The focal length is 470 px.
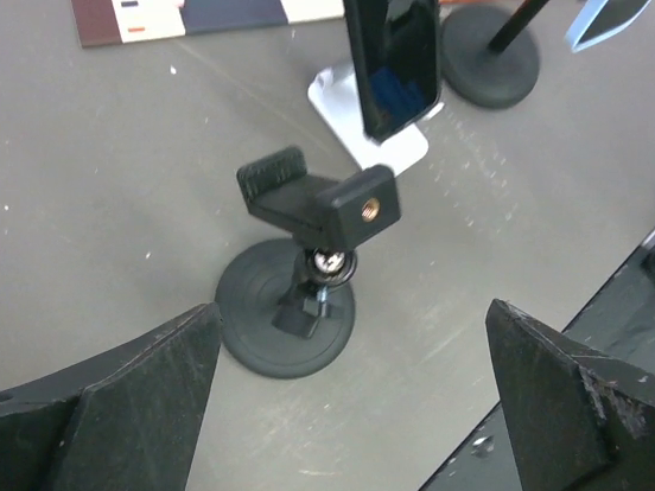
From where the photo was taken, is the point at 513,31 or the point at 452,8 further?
the point at 452,8

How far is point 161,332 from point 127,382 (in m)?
0.025

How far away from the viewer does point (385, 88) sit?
13.04 inches

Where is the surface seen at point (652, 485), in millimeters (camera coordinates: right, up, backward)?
(47, -35, -63)

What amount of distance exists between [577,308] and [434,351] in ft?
0.505

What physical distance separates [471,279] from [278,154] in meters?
0.260

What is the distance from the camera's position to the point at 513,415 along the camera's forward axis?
121 mm

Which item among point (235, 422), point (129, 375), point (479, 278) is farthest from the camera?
point (479, 278)

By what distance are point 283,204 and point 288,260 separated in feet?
0.565

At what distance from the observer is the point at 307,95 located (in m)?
0.420

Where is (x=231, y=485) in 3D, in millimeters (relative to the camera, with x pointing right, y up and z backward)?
(-72, -180, -345)

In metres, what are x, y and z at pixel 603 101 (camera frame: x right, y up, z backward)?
(0.298, 0.156, -0.486)

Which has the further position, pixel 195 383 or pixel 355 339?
pixel 355 339

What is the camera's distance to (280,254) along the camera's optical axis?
1.211 feet

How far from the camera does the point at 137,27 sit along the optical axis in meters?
0.400

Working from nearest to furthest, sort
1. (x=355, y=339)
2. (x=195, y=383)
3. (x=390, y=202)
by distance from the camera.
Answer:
(x=195, y=383) < (x=390, y=202) < (x=355, y=339)

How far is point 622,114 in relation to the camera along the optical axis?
48.8cm

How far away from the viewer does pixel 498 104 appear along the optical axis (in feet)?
1.464

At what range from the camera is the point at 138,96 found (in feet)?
1.282

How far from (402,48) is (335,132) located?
0.109 meters

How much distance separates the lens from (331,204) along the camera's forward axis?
16.5 cm

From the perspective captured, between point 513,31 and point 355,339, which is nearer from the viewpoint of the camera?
point 355,339

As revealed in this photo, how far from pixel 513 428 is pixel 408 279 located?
0.285 meters
